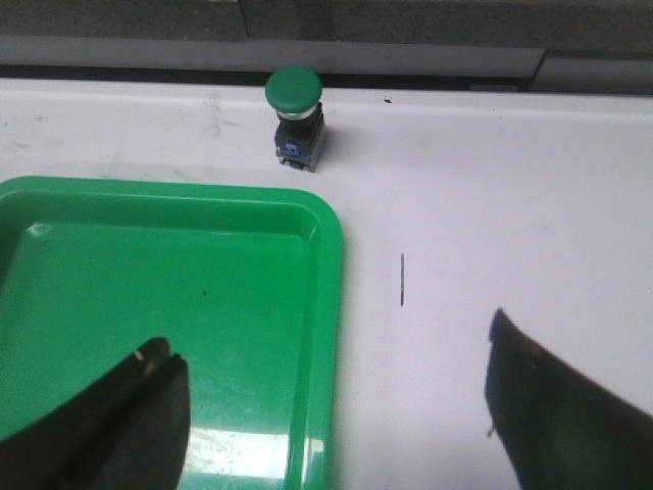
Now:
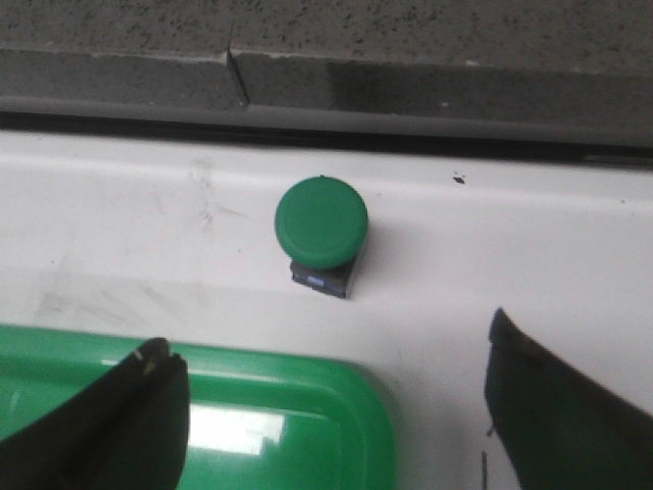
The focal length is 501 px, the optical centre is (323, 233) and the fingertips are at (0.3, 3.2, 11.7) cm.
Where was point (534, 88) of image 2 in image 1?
[418, 13]
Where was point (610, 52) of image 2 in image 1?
out of view
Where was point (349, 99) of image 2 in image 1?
[310, 29]
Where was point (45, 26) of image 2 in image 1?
out of view
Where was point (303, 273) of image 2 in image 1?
[283, 142]
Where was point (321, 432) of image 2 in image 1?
[296, 248]
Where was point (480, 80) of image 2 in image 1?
[386, 8]
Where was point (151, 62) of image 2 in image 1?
[190, 2]
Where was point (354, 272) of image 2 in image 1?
[318, 152]
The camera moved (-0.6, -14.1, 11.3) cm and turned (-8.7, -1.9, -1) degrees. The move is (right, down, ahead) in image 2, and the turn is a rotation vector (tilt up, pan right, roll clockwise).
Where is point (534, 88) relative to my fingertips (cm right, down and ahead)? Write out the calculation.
Same point in image 1: (418, 13)
Lens distortion: small
Corrected for the turn = (418, 13) rotated by (8.7, 1.9, 1) degrees = (449, -85)
Shift in y = -85 - 88 = -173 px
Pixels from centre = -85 - 233 = -318 px
Depth = (focal length * move down - pixels from centre * move ahead) / shift = (501 * (-14.1) - (-318) * 11.3) / (-173) = (-7064.1 - (-3593.4)) / (-173) = -3470.7 / (-173) = 20.1 cm
Right of the camera = (x - centre x) * depth / focal length = (534 - 323) * 20.1 / 501 = 8.5 cm
Down from the camera = (y - centre y) * depth / focal length = (88 - 233) * 20.1 / 501 = -5.8 cm
From the fingertips = (right, down, depth) - fingertips = (8.5, -5.8, 20.1) - (0.3, 3.2, 11.7) = (8.2, -9.0, 8.4) cm
If I closed now, would that point be between the fingertips? no
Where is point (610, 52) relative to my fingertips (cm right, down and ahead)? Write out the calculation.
Same point in image 1: out of view, so can't triangulate
Depth ~ 19.6 cm
Right of the camera ~ 11.1 cm
Down from the camera ~ -7.0 cm
From the fingertips = (right, down, depth) - fingertips = (11.1, -7.0, 19.6) - (0.3, 3.2, 11.7) = (10.8, -10.2, 7.9) cm
If I closed now, would that point be between the fingertips? no
